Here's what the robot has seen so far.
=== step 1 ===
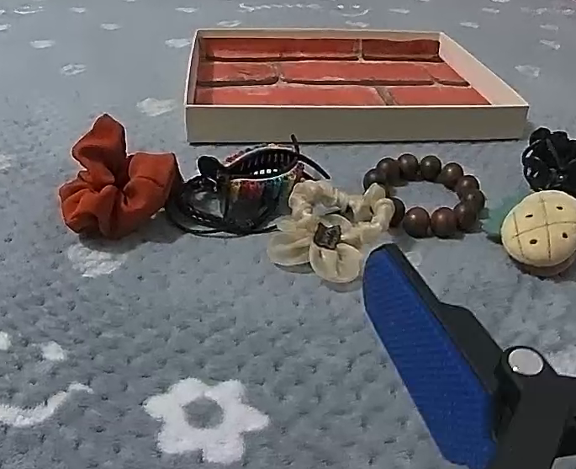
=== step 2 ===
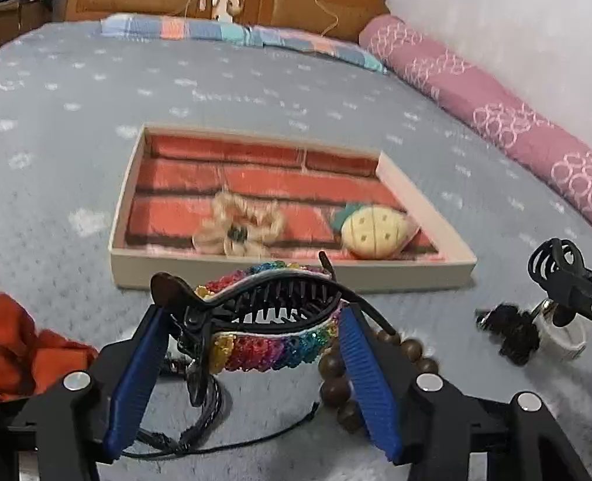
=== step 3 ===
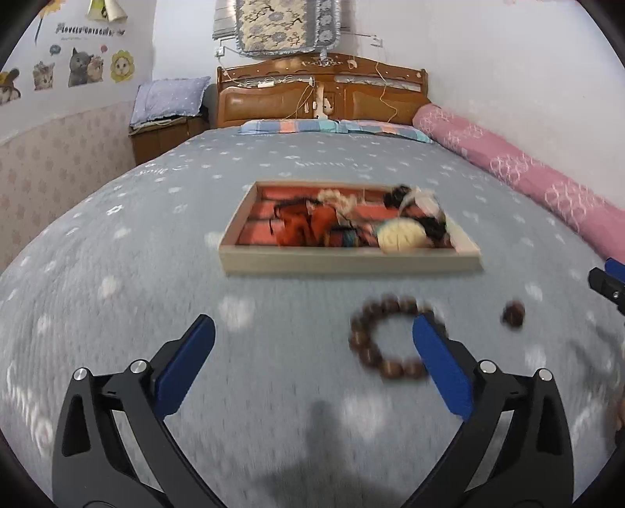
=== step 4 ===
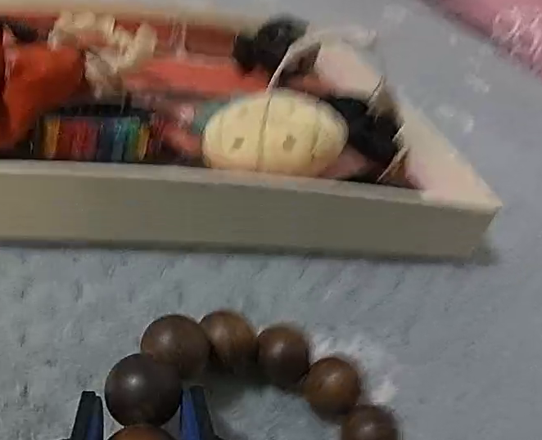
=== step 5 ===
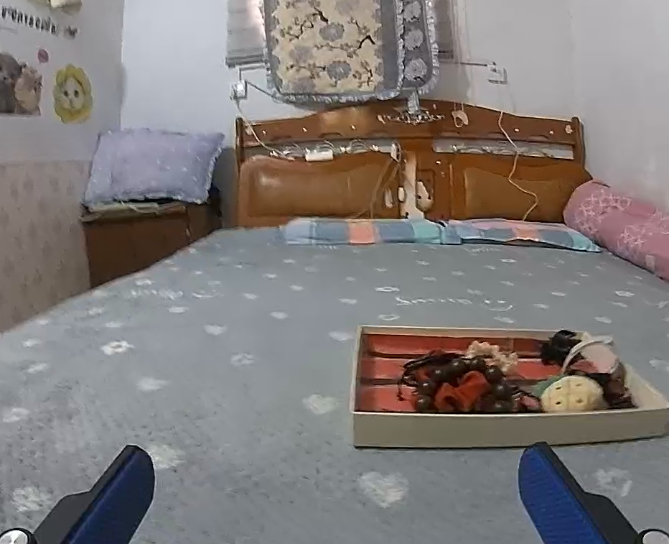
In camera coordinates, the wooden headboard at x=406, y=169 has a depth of two hundred seven centimetres.
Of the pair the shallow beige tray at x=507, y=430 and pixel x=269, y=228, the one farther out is pixel x=269, y=228.
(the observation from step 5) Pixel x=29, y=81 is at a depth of one hundred forty-six centimetres.
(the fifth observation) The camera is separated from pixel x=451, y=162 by two hundred seven centimetres.
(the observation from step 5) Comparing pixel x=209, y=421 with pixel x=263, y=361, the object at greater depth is pixel x=263, y=361.
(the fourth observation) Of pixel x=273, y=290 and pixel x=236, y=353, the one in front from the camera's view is pixel x=236, y=353.
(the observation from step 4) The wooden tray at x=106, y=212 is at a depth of seventeen centimetres.
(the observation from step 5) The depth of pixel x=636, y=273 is one hundred eighteen centimetres.
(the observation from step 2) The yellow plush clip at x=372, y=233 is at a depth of thirty-two centimetres.
